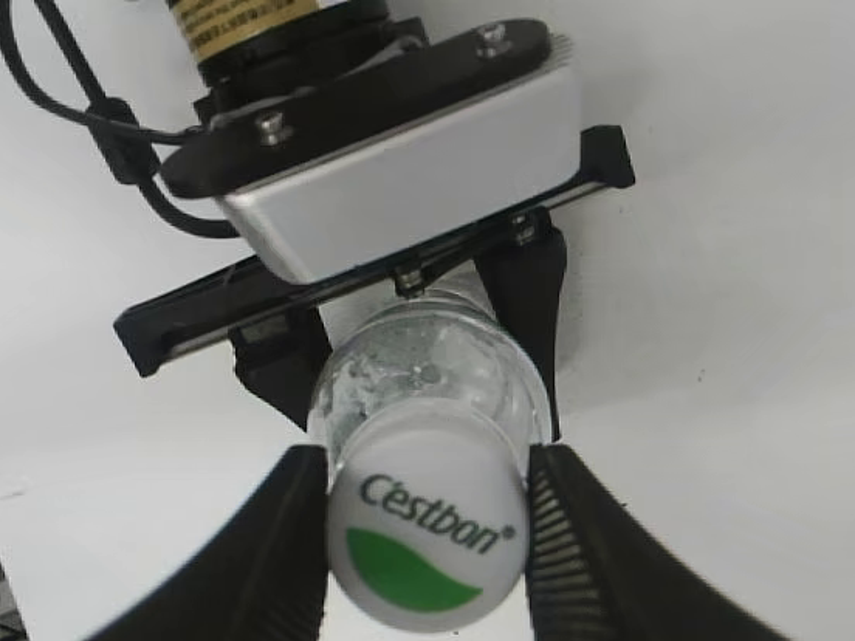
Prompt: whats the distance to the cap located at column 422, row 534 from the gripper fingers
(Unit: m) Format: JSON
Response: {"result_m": 0.015}

